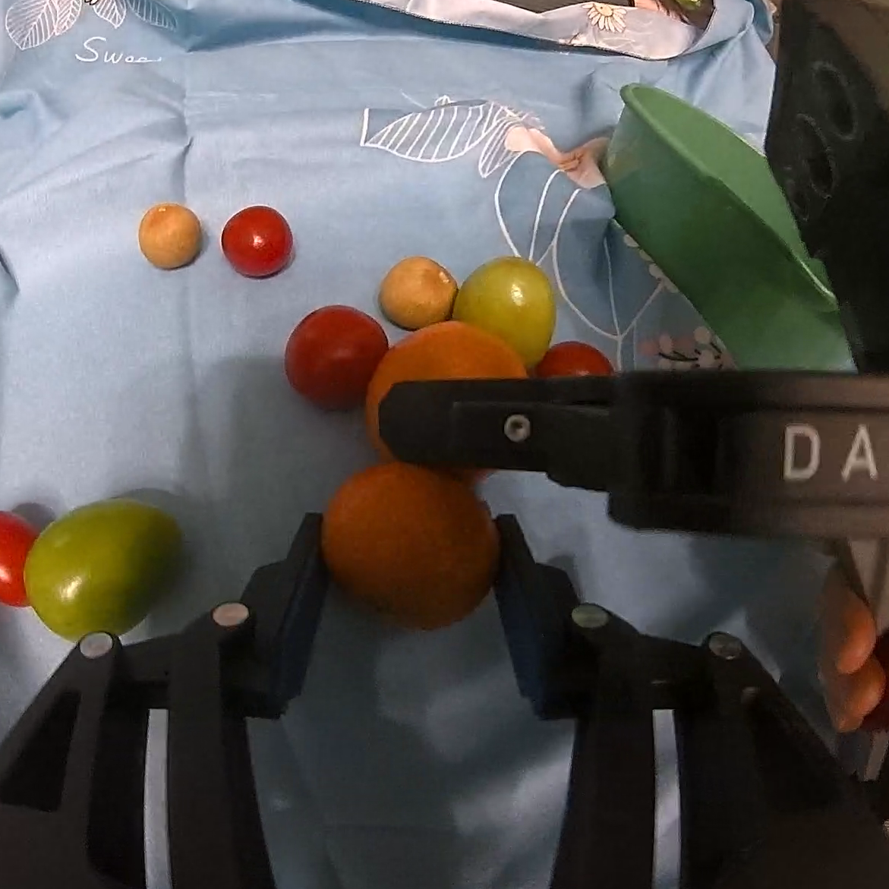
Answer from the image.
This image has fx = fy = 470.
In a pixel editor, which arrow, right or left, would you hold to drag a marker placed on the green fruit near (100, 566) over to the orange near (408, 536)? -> Right.
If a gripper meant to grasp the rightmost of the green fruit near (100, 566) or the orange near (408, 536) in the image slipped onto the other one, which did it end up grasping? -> The green fruit.
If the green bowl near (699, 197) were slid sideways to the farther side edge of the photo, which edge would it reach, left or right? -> Left.
